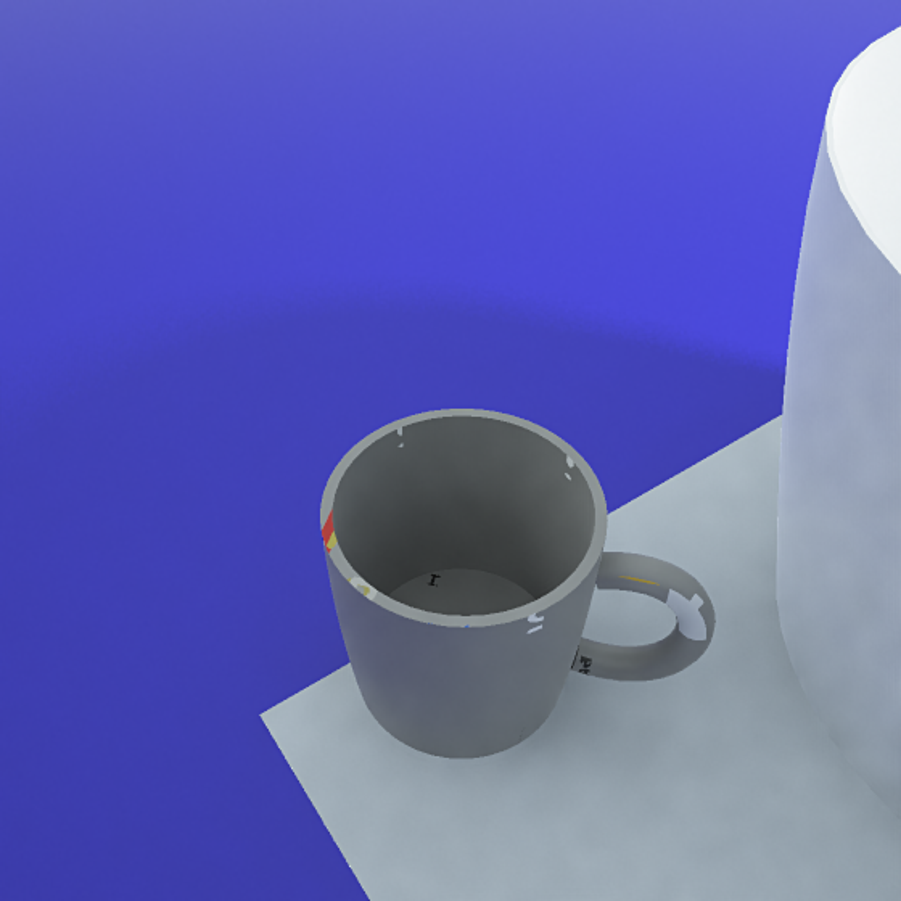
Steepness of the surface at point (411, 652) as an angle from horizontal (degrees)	89 degrees
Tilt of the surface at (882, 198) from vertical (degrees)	10 degrees
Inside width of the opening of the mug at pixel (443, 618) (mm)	67 millimeters
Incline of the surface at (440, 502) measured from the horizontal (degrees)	87 degrees
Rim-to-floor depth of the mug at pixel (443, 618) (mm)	66 millimeters
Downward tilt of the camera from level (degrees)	45 degrees
